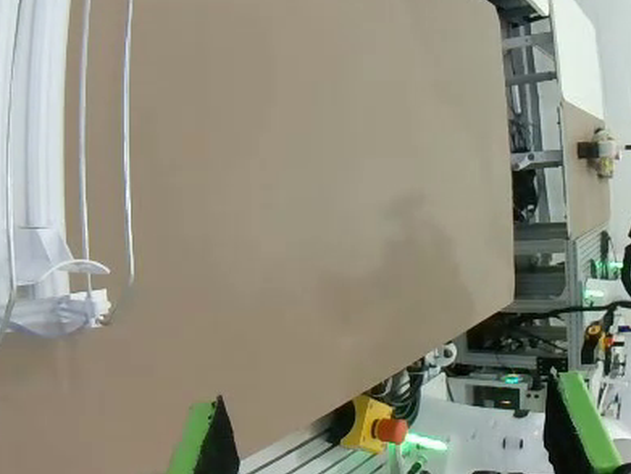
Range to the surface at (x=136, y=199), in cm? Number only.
41.1
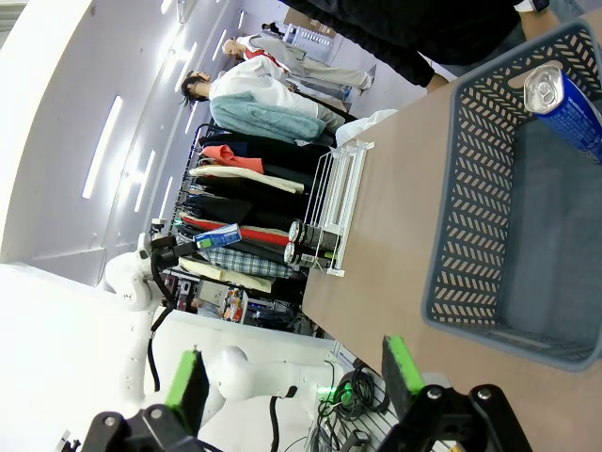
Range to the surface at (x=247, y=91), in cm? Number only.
158.4
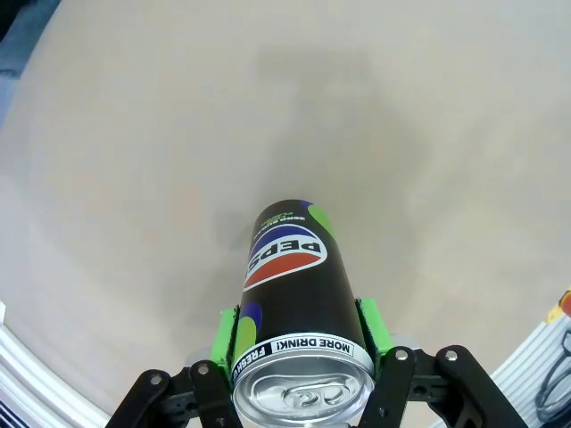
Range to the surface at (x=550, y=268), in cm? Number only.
24.7
